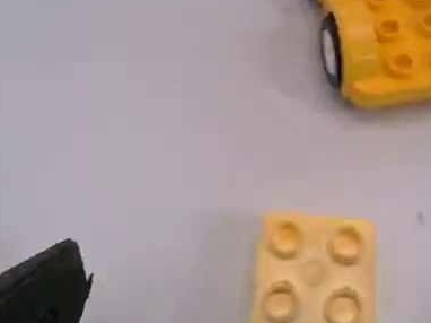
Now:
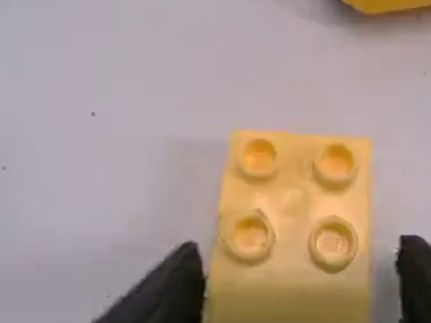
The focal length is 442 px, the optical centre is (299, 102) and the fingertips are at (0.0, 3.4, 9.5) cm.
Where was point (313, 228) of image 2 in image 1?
[329, 296]
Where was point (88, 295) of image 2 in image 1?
out of view
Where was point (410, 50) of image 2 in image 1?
[399, 136]
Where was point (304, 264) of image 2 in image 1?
out of view
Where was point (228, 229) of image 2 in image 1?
[262, 296]
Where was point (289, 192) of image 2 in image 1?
[310, 266]
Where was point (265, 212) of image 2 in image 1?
[291, 283]
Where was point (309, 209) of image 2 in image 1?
[326, 280]
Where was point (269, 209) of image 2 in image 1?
[294, 280]
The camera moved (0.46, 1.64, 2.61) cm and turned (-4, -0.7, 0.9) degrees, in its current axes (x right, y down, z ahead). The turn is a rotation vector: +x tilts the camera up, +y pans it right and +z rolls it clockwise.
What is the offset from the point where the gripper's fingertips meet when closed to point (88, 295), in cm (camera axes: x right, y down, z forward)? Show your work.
Match in image 1: out of view, so can't triangulate
Estimated depth ≈ 10.1 cm
Right of the camera = (x − centre x) × depth / focal length = (88 − 299) × 10.1 / 442 = -4.8 cm
Down from the camera = (y − centre y) × depth / focal length = (295 − 102) × 10.1 / 442 = 4.4 cm
From the fingertips = (right, down, depth) − fingertips = (-4.8, 4.4, 10.1) − (0.0, 3.4, 9.5) = (-4.8, 1.0, 0.6) cm
Would closing now pinch that exact spot? maybe
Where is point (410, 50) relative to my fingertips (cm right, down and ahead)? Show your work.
Match in image 1: (399, 136)
Lens distortion: small
Corrected for the turn = (399, 136) rotated by (4, 0.7, -0.9) degrees = (405, 104)
Disparity in y = 104 − 50 = 54 px
Pixels from centre = 104 − 102 = 2 px
Depth = (focal length × move down − pixels from centre × move ahead) / disparity = (442 × 1.64 − 2 × 2.61) / 54 = (724.88 − 5.22) / 54 = 719.66 / 54 = 13.3 cm
Right of the camera = (x − centre x) × depth / focal length = (410 − 299) × 13.3 / 442 = 3.3 cm
Down from the camera = (y − centre y) × depth / focal length = (50 − 102) × 13.3 / 442 = -1.6 cm
From the fingertips = (right, down, depth) − fingertips = (3.3, -1.6, 13.3) − (0.0, 3.4, 9.5) = (3.3, -5.0, 3.8) cm
Would closing now pinch that exact spot? no
